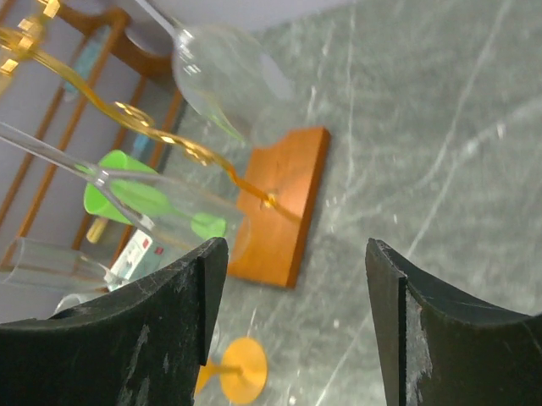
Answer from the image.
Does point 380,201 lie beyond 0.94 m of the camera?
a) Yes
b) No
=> b
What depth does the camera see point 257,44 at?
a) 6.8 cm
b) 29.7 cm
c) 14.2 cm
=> b
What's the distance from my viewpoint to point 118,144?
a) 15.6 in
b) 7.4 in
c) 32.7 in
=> c
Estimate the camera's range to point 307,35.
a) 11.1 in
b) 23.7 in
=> b
